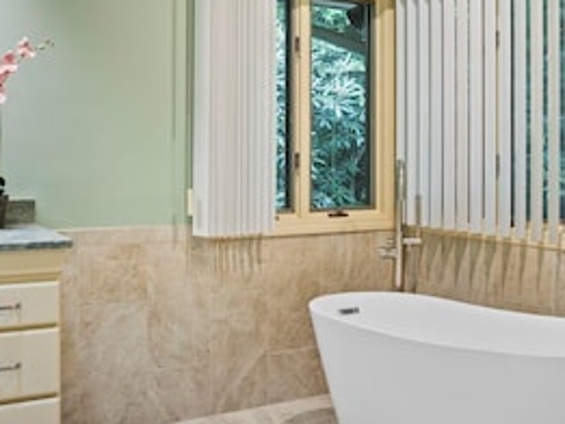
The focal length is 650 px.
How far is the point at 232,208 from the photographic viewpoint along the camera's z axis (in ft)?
9.74

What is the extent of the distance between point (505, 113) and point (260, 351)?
5.14 ft

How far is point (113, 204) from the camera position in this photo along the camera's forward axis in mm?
2798

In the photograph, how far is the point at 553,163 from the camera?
111 inches

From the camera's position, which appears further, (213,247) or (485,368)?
(213,247)

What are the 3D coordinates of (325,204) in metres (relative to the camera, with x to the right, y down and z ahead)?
(0.20, -0.05, 3.45)

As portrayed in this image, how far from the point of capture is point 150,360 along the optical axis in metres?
2.92

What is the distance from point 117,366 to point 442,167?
1803 millimetres

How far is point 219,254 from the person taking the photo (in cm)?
308

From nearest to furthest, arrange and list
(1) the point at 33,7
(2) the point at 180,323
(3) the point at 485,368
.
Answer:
(3) the point at 485,368 → (1) the point at 33,7 → (2) the point at 180,323

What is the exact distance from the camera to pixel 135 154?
284 centimetres

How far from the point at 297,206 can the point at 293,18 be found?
0.95 m

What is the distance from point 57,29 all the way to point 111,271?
1071 millimetres

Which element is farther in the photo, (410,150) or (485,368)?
(410,150)

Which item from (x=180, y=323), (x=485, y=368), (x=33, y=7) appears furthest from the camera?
(x=180, y=323)

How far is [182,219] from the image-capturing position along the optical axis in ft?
9.79

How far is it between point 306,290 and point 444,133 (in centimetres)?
103

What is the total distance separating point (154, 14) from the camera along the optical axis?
2832 mm

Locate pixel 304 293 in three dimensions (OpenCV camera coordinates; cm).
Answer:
(9, 40, 335)

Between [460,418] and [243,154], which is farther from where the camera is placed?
[243,154]

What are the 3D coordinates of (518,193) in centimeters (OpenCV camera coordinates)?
(98, -9, 295)

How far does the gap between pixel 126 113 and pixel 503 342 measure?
5.98 ft

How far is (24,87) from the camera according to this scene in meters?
2.54
